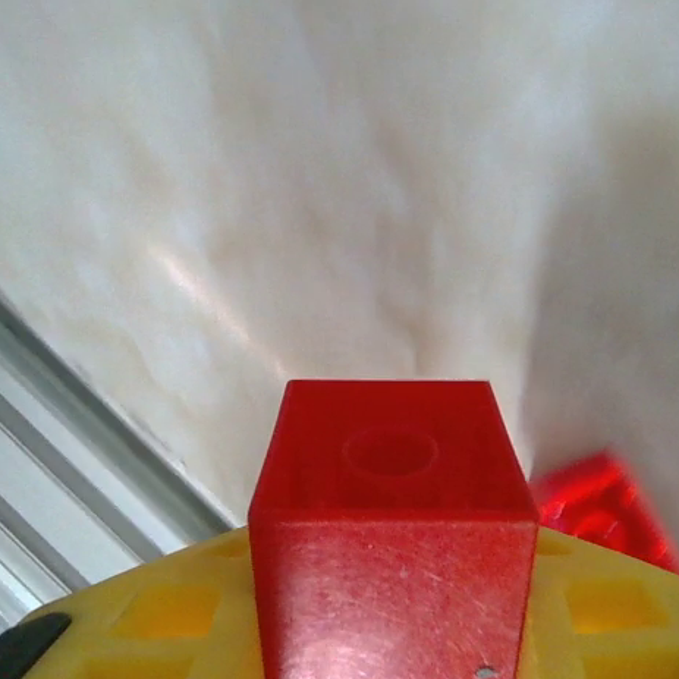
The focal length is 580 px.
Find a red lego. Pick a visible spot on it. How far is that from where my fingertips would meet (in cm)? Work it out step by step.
Where the fingertips would meet: at (376, 552), depth ≈ 9.3 cm
Red lego: at (393, 518), depth ≈ 5.7 cm
Forward = object depth - fingertip depth = 5.7 - 9.3 = -3.6 cm
Right of the fingertips ≈ 0.1 cm
Down from the fingertips ≈ -1.7 cm
Straight-line distance = √(forward² + right² + down²) = √((-3.6)² + 0.1² + (-1.7)²) = 4.0 cm
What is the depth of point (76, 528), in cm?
19.7
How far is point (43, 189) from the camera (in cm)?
18.2
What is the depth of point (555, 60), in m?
0.15
